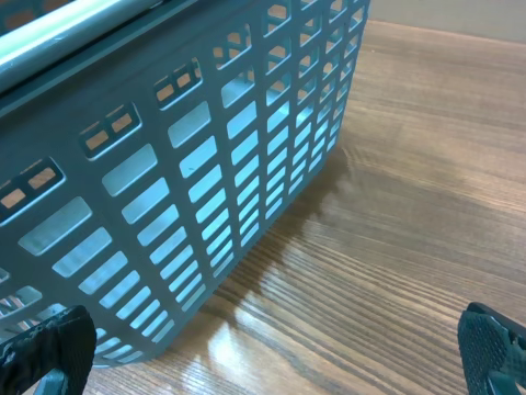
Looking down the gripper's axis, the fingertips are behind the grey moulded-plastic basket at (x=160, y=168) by 0.086m.
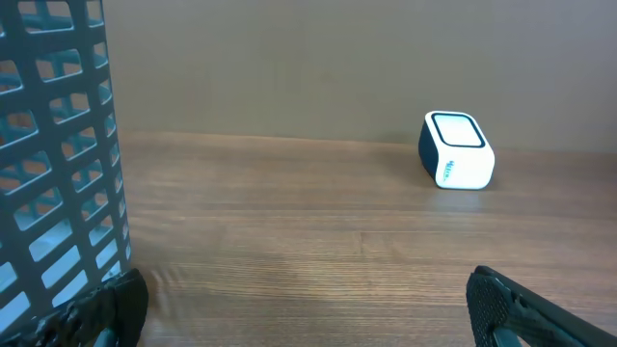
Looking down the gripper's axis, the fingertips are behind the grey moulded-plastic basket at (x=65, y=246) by 0.081m.
